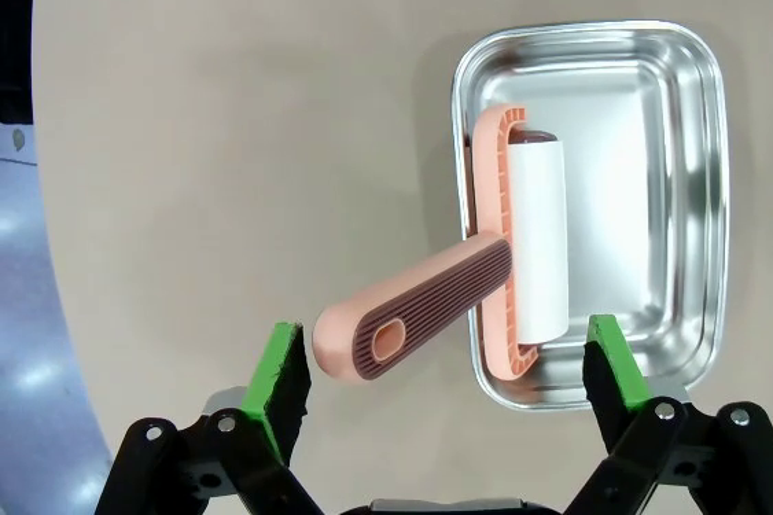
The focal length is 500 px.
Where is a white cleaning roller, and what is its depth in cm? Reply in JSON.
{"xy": [536, 154], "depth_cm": 22.8}
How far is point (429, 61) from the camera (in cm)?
27.1
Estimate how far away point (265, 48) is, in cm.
28.1
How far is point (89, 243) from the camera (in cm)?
31.6
